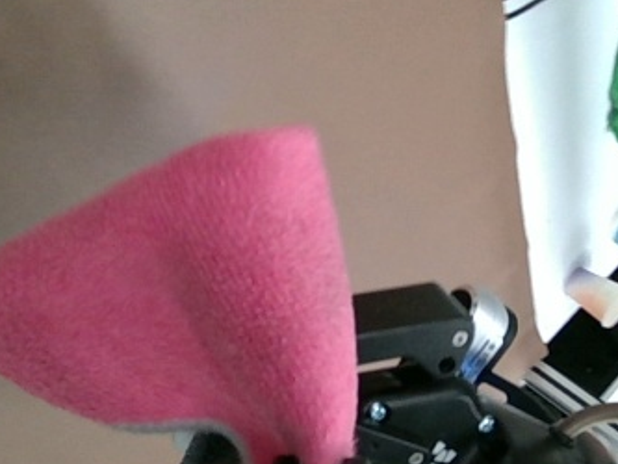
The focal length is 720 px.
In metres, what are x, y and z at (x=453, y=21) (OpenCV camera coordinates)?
(0.131, -0.190, 0.646)

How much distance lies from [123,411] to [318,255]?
0.199 feet

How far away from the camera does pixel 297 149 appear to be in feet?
0.546

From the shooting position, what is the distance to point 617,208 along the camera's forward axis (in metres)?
1.102

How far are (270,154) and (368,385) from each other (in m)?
0.114

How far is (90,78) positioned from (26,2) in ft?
0.192

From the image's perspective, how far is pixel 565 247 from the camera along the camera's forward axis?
1.039 m

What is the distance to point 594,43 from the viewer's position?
32.50 inches

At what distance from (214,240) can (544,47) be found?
693mm

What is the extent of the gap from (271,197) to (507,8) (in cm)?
60.2

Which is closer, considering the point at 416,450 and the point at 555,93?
the point at 416,450

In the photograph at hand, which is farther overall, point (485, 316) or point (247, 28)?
point (247, 28)

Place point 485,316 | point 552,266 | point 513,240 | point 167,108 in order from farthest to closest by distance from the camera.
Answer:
1. point 552,266
2. point 513,240
3. point 167,108
4. point 485,316

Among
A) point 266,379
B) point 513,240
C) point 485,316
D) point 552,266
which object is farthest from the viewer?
point 552,266

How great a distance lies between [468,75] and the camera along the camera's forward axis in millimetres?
698

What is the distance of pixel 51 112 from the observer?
0.451 meters

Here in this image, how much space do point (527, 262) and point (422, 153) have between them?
35.4cm

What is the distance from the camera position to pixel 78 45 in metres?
0.443

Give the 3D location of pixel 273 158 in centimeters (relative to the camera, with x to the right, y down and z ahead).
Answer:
(-0.8, -1.6, 16.4)

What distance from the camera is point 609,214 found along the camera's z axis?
1.097 metres

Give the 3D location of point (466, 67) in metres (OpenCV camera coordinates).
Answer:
(0.153, -0.159, 0.691)

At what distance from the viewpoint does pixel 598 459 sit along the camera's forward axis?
0.253 meters

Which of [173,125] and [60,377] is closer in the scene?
[60,377]
